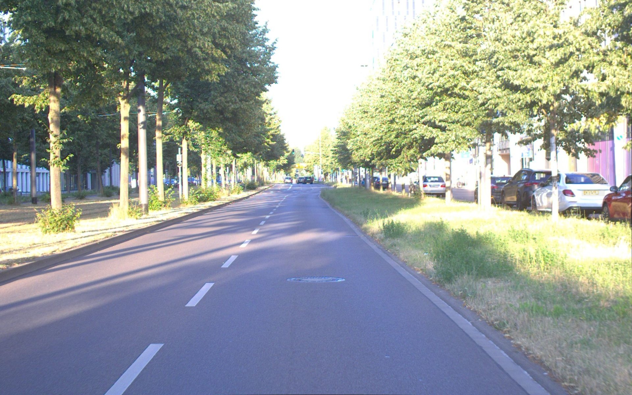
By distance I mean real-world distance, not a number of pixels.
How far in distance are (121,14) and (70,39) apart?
1.37 metres

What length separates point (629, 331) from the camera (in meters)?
9.62

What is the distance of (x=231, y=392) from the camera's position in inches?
317

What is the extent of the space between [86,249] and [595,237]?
9954 mm

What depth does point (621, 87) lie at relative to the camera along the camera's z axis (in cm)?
1655

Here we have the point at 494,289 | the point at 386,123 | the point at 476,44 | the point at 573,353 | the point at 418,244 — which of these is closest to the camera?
the point at 573,353

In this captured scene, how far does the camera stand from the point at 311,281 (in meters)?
16.7

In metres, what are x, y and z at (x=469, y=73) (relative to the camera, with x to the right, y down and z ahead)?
(5.00, -3.85, 36.32)

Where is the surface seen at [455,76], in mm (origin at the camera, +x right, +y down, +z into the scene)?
(4600, -3768, 36722)

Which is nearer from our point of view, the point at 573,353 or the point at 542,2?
the point at 573,353

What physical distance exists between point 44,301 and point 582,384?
26.8 ft

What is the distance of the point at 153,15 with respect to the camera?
26.4 m

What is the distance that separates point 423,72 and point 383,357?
121 feet

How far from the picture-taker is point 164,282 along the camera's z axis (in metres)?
16.6

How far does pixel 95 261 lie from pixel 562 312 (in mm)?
11685

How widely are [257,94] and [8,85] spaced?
494 inches

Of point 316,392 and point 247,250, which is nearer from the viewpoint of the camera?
point 316,392

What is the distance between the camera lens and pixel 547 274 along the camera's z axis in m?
14.7

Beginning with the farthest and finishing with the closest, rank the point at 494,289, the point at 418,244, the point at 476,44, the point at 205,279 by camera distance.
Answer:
the point at 476,44 → the point at 418,244 → the point at 205,279 → the point at 494,289

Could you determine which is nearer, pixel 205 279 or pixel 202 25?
pixel 205 279

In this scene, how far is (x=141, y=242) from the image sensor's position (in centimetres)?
2706

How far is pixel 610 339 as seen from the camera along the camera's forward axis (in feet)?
30.5

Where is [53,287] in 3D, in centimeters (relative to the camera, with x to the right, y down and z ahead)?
(-371, 133, 1607)
